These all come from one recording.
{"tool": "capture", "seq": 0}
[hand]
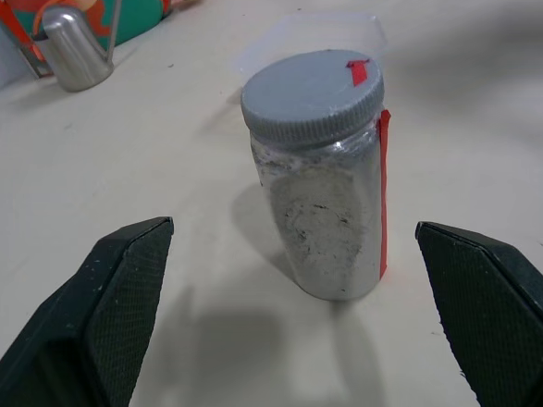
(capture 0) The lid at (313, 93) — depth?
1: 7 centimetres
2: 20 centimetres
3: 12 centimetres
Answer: 3: 12 centimetres
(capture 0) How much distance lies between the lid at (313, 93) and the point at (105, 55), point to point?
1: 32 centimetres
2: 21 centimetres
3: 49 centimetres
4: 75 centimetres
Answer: 3: 49 centimetres
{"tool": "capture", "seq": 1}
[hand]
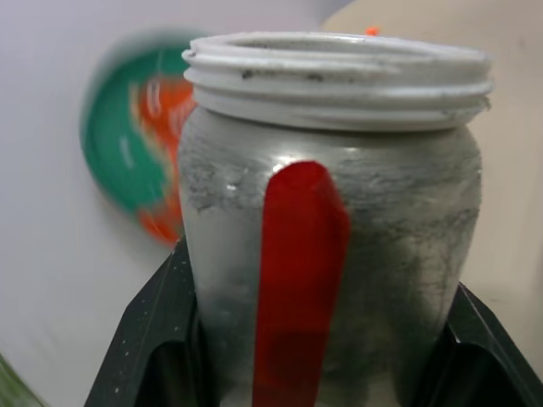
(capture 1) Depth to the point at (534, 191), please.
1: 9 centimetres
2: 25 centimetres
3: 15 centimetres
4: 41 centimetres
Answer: 2: 25 centimetres
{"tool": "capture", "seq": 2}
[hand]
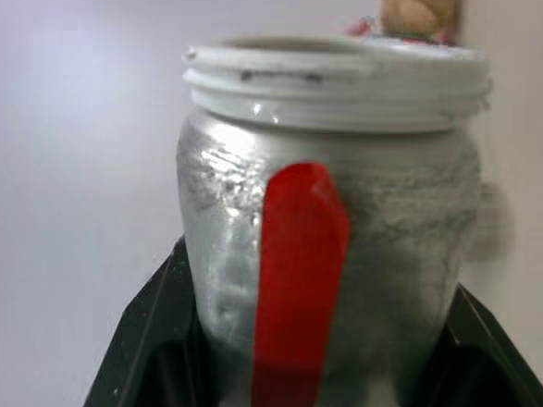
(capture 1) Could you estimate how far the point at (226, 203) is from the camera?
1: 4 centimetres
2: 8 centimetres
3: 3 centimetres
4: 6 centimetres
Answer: 4: 6 centimetres
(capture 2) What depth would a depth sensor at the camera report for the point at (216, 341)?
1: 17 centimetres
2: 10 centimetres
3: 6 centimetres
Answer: 3: 6 centimetres
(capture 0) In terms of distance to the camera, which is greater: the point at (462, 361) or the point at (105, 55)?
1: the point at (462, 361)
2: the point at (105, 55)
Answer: 2: the point at (105, 55)
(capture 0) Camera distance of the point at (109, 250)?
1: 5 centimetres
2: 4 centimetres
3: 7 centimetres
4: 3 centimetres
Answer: 3: 7 centimetres
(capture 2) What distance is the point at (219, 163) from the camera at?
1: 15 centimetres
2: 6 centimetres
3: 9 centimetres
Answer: 2: 6 centimetres
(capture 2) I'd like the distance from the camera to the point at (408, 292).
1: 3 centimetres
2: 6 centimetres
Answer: 2: 6 centimetres
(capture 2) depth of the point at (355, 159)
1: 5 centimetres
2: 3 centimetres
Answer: 1: 5 centimetres
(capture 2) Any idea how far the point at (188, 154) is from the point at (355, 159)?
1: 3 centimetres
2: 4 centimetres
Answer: 1: 3 centimetres
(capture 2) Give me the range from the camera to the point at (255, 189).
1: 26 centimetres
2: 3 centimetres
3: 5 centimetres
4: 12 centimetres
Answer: 3: 5 centimetres
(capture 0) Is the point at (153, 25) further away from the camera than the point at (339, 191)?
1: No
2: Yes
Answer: 2: Yes
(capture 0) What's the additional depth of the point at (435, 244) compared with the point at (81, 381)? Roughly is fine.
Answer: 3 centimetres
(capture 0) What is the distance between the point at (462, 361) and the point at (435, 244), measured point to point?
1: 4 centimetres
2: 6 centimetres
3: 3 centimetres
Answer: 3: 3 centimetres
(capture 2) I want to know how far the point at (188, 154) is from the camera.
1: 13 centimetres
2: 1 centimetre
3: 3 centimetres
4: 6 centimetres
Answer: 4: 6 centimetres
